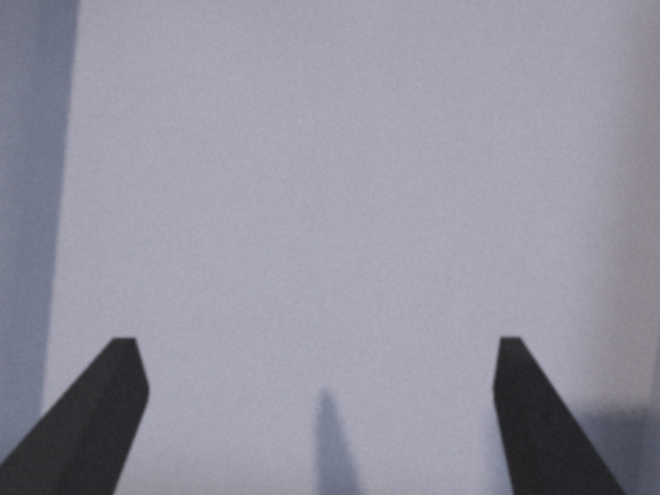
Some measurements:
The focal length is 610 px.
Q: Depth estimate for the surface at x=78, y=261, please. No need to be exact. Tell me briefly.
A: Relative to the camera, the surface at x=78, y=261 sits at a depth of 0.22 m.
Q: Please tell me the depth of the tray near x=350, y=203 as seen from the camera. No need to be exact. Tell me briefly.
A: Along the camera's viewing axis, the tray near x=350, y=203 is 0.21 m out.
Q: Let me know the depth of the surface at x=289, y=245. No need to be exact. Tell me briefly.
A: From the lens, the surface at x=289, y=245 is about 0.21 m away.
